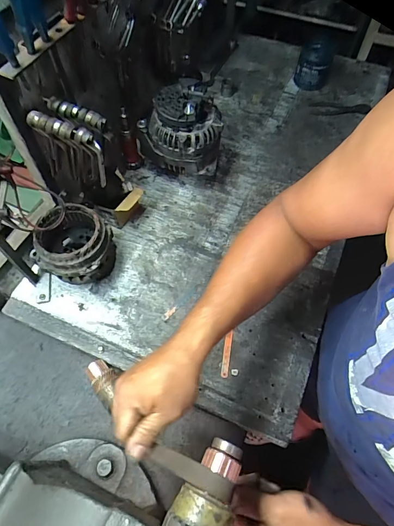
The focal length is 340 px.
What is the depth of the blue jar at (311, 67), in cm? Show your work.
Edges: (323, 36), (306, 91)
True span ≈ 16.7 cm
Span in the image = √((323 - 306)² + (91 - 36)²) = 58 px
Distance = focal length · true span / span in the image = 340 · 16.7 / 58 = 97.9 cm
